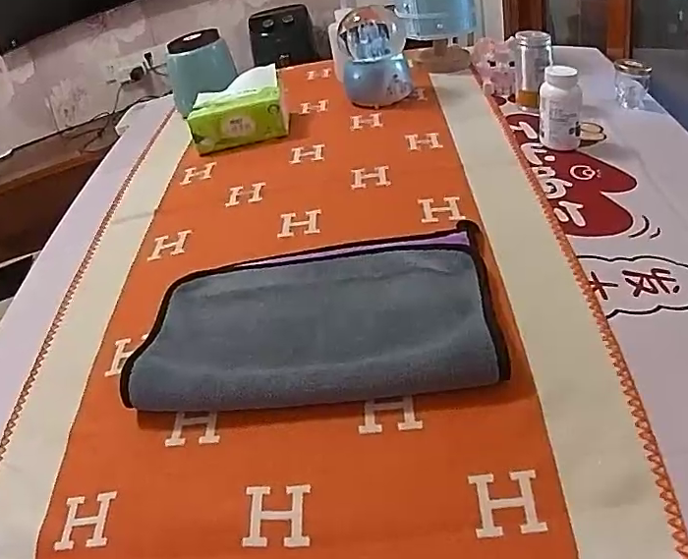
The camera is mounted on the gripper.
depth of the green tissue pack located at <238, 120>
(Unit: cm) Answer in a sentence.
Seen from the camera, the green tissue pack located at <238, 120> lies at a depth of 82.0 cm.
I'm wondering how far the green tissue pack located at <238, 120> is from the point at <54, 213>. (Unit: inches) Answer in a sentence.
Taking depth into account, the point at <54, 213> and the green tissue pack located at <238, 120> are 70.5 in apart.
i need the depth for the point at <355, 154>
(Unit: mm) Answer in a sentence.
The range from the camera to the point at <355, 154> is 759 mm.
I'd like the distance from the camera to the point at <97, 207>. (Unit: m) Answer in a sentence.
Along the camera's viewing axis, the point at <97, 207> is 0.796 m out.
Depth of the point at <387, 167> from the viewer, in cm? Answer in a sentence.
The point at <387, 167> has a depth from the camera of 71.8 cm.
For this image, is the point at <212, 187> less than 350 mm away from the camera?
No
